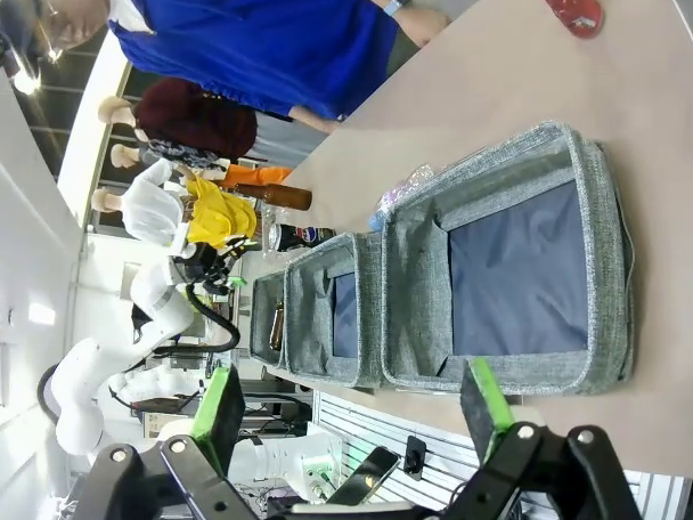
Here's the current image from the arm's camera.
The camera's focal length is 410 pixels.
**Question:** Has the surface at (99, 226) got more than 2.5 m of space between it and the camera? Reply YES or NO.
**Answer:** YES

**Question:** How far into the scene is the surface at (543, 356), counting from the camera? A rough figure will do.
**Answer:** 0.37 m

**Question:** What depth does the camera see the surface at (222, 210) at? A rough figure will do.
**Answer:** 2.64 m

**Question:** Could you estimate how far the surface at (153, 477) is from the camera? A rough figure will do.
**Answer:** 0.09 m

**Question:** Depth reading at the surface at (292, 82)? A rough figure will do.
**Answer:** 0.78 m

